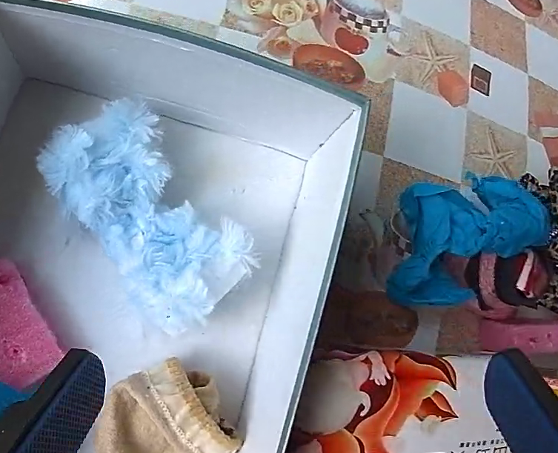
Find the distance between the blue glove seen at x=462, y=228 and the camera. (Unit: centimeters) 24.7cm.
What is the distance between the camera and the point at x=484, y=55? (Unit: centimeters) 34.1cm.
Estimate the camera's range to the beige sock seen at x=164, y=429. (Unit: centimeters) 20.9cm.
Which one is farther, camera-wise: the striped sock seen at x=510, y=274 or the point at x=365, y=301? The point at x=365, y=301.
